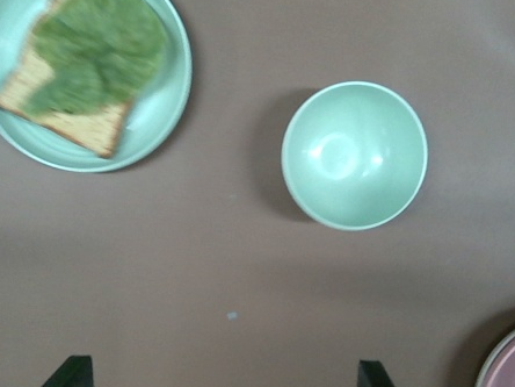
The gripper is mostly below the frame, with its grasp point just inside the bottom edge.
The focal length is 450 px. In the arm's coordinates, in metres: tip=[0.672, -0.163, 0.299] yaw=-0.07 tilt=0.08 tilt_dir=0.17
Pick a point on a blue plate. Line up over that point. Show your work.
Blue plate: at (14, 2)
Where the gripper would land: (222, 254)
Offset right in the picture ≈ -0.187 m
Offset up in the picture ≈ 0.243 m
Picture right, in the arm's axes = (cos(yaw), sin(yaw)) = (cos(-0.07), sin(-0.07)) = (0.998, -0.070)
Picture up, in the arm's axes = (-sin(yaw), cos(yaw)) = (0.070, 0.998)
Move = offset right · picture right + offset up · picture up = -0.187 · (0.998, -0.070) + 0.243 · (0.070, 0.998) = (-0.170, 0.256) m
New position = tip + move = (0.672, -0.163) + (-0.170, 0.256) = (0.502, 0.093) m
Length of the move = √((-0.170)² + 0.256²) = 0.307 m
Lined up already (within 0.02 m)? 0.307 ≥ 0.02, so no
